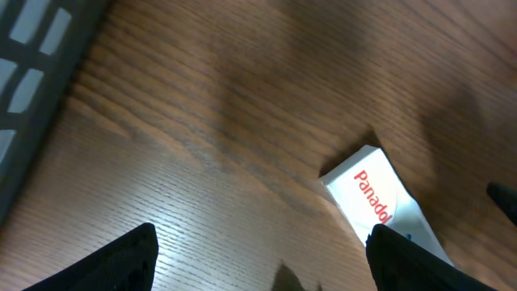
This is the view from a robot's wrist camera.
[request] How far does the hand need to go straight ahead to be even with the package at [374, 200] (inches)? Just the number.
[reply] 3.5
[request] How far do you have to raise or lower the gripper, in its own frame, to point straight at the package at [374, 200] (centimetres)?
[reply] down by 5.3
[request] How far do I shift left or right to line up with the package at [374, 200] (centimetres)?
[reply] right by 8.7
